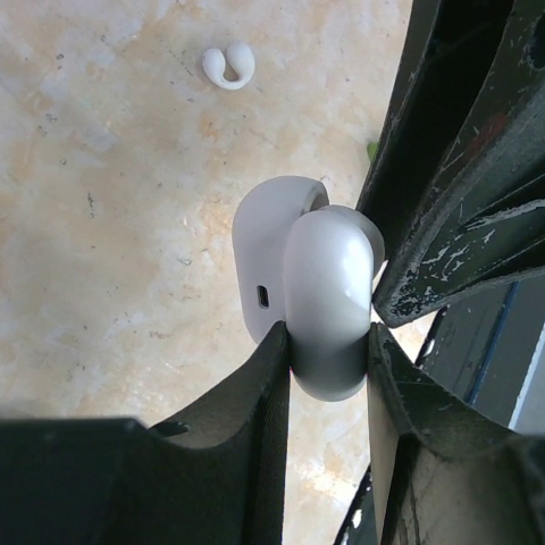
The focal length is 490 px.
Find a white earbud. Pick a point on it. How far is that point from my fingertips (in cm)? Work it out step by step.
Where the fingertips would meet: pixel (331, 336), depth ≈ 14.9 cm
White earbud: pixel (237, 51), depth ≈ 25.6 cm
Ahead = object depth − fingertip depth = 25.6 − 14.9 = 10.7 cm
Right of the fingertips ≈ -4.9 cm
Down from the fingertips ≈ -13.5 cm
Distance = √(ahead² + right² + down²) = √(10.7² + (-4.9)² + (-13.5)²) = 17.9 cm
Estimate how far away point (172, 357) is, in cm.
24.9
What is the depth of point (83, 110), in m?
0.224
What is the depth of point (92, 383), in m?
0.226
